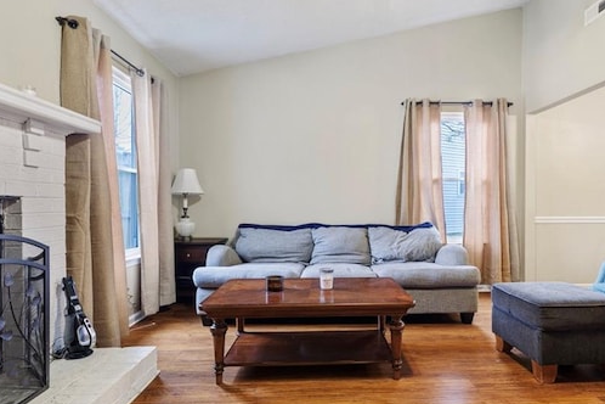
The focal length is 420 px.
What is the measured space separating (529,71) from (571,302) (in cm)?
312

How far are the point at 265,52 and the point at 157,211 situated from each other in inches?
77.4

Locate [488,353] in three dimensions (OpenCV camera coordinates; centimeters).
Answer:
(125, 101, 270)

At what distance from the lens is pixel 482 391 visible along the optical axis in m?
2.14

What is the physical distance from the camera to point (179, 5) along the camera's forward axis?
324 centimetres

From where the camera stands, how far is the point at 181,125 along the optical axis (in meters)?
4.76

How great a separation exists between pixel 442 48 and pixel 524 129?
128 cm

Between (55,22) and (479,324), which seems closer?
(55,22)

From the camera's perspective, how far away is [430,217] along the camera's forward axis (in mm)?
4455

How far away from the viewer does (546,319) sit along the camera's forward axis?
217cm

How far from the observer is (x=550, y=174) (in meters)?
4.49

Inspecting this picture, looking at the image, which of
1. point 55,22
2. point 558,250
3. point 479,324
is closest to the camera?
point 55,22

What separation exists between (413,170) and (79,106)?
3.10 m

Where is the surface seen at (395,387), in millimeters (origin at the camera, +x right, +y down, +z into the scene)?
(504, 1002, 2216)

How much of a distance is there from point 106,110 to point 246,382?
2106 mm

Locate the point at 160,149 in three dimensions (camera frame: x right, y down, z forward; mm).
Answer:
(-1338, -501, 4135)

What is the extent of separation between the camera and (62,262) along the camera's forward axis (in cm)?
244

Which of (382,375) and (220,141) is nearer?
(382,375)

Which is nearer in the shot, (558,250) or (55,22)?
(55,22)

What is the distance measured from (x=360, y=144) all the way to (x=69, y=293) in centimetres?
316

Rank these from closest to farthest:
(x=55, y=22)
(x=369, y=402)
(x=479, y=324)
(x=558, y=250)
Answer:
(x=369, y=402) → (x=55, y=22) → (x=479, y=324) → (x=558, y=250)

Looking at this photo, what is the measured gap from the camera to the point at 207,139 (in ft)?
15.5

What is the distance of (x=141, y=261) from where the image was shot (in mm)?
3759
